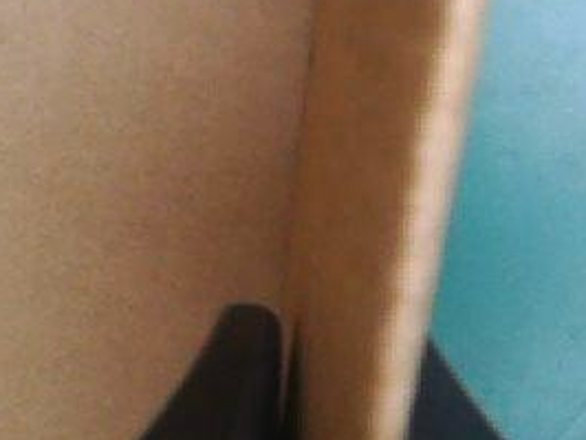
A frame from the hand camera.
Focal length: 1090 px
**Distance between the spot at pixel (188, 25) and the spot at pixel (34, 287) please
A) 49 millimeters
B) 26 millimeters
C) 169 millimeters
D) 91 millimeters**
A

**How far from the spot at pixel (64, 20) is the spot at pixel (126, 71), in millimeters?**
12 millimeters

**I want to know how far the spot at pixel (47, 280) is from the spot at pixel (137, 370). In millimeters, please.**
20 millimeters

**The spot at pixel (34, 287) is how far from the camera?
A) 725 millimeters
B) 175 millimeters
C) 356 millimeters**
B

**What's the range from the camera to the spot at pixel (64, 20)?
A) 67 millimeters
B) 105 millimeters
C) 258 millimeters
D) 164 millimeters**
D

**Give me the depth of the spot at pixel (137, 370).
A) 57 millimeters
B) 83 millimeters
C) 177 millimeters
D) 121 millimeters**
C

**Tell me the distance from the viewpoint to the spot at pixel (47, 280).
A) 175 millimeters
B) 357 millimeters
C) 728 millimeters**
A

